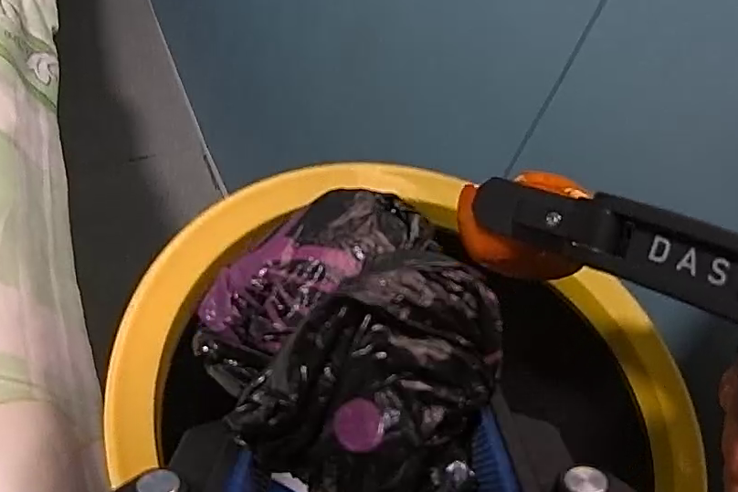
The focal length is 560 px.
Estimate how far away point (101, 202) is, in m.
0.896
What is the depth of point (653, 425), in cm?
24.9
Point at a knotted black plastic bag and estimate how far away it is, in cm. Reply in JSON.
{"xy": [377, 391], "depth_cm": 8.6}
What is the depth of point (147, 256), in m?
0.855
